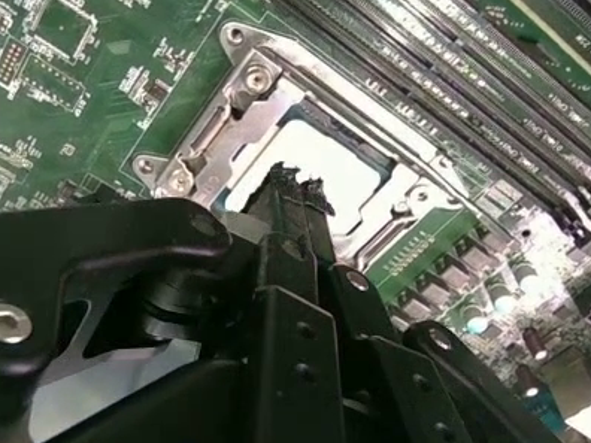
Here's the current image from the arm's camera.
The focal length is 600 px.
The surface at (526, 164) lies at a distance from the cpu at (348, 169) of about 61 millimeters.
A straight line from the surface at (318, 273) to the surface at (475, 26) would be 95 millimeters long.
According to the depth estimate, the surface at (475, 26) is 179 millimeters from the camera.
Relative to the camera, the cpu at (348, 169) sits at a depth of 199 millimeters.
